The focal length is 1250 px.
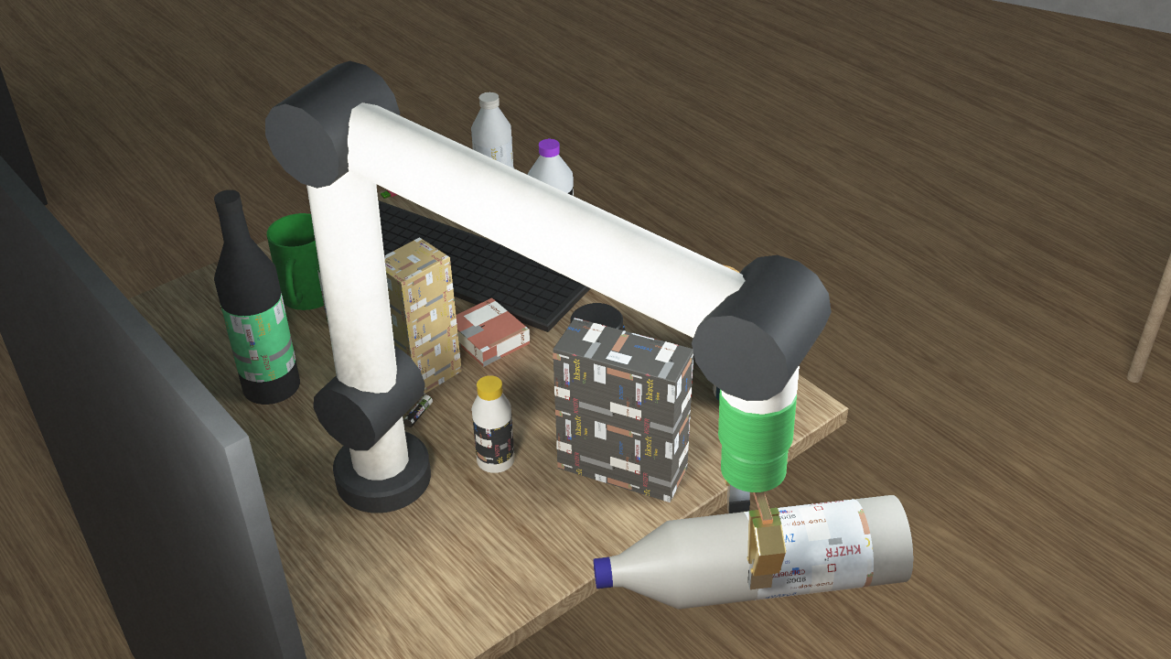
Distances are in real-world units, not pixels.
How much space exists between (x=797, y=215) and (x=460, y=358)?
5.551ft

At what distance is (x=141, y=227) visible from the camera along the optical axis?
3.200 metres

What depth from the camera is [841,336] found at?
2.829 metres

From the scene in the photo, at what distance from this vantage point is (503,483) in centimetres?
152.2

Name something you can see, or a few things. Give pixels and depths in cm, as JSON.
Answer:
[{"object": "bottle", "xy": [492, 426], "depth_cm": 148.7}]

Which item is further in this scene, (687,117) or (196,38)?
(196,38)

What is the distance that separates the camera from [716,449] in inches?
61.49

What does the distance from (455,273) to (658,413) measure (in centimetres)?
52.7

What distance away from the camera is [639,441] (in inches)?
57.10

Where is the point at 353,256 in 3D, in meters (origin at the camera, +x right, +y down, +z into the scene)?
(-0.236, -0.074, 1.268)

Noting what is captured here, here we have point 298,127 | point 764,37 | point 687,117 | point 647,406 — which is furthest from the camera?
point 764,37

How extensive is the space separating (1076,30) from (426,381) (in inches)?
122.19

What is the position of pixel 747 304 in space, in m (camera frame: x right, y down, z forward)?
(0.134, -0.021, 1.030)

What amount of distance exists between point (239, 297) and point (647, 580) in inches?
25.10

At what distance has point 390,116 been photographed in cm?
116.8

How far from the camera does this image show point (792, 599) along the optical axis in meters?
2.263

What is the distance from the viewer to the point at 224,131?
3.565 metres

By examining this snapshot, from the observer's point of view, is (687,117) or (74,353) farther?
(687,117)
